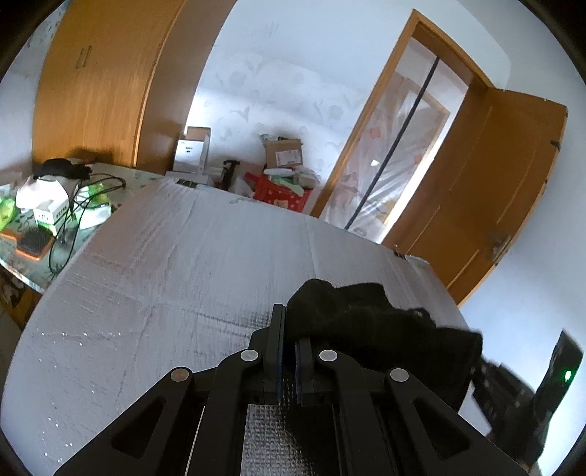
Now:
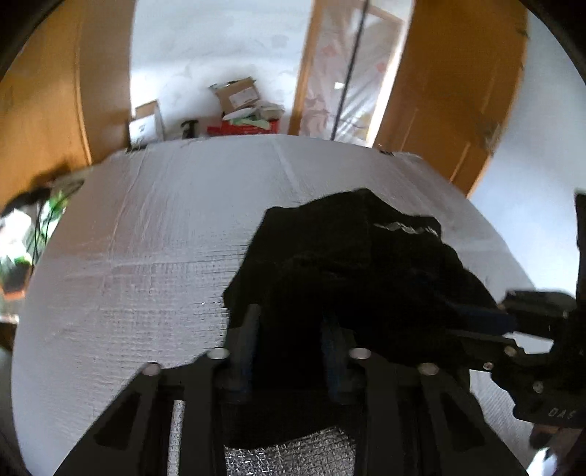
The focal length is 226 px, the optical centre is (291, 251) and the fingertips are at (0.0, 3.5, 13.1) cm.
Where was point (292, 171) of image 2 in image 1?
[318, 262]
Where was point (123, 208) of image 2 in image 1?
[174, 247]
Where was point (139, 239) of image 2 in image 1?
[188, 286]
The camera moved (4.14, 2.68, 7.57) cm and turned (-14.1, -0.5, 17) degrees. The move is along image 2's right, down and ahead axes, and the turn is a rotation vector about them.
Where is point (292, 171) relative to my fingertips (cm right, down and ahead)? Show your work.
Same point in image 1: (318, 262)
Lens distortion: too large to triangulate
Depth ≈ 33.4 cm
Right of the camera ≈ 0.2 cm
Down from the camera ≈ -12.4 cm
From the fingertips = (right, down, depth) - fingertips = (0.2, -12.4, 33.4) - (0.0, 3.5, 13.1) = (0.2, -15.9, 20.3) cm
Between the fingers? no
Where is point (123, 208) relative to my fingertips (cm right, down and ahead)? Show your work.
Same point in image 1: (174, 247)
Lens distortion: too large to triangulate
Depth ≈ 23.8 cm
Right of the camera ≈ -22.4 cm
Down from the camera ≈ -5.8 cm
From the fingertips = (right, down, depth) - fingertips = (-22.4, -5.8, 23.8) - (0.0, 3.5, 13.1) = (-22.4, -9.3, 10.7) cm
Between the fingers? no
